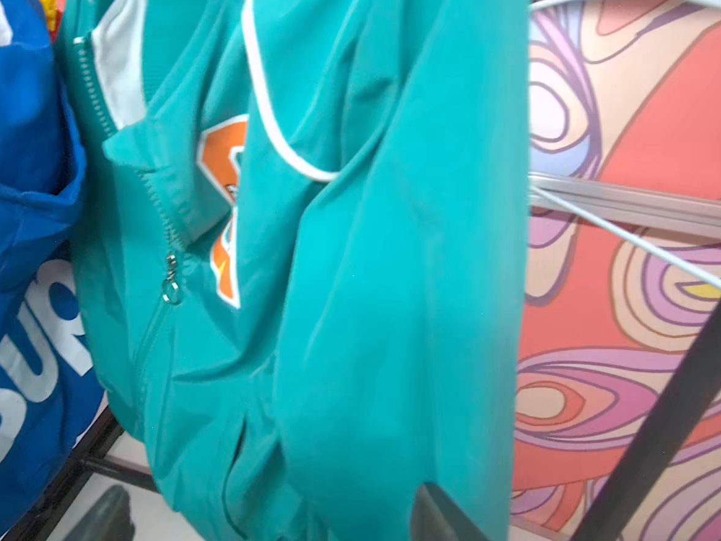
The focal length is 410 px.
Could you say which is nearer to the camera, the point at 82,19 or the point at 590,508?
the point at 82,19

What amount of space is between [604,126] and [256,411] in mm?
461

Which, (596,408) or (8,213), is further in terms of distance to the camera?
(596,408)

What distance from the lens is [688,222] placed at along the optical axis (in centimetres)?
48.7

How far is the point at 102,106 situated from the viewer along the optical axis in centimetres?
24.4

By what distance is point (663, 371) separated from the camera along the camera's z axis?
23.05 inches

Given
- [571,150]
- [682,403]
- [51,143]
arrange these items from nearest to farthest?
1. [51,143]
2. [682,403]
3. [571,150]

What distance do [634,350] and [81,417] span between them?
0.674m

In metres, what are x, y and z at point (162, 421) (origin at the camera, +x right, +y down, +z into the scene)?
(-0.153, 0.108, 0.289)

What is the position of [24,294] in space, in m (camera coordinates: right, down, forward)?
(-0.331, 0.022, 0.344)

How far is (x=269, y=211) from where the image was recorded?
0.604ft

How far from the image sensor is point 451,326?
0.144 m

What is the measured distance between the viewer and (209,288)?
25.6 cm

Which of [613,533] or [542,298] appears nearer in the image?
[613,533]

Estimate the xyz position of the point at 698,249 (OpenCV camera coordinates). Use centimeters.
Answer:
(34.7, -2.1, 53.1)

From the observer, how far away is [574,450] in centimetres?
64.5

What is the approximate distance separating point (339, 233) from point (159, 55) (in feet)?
0.429

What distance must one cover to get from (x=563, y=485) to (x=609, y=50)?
528 mm

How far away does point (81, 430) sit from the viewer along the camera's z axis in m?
0.432

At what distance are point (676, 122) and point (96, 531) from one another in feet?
1.909

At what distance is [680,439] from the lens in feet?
1.058

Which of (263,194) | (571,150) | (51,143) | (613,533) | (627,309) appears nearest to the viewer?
(263,194)

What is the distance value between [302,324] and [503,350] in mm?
75
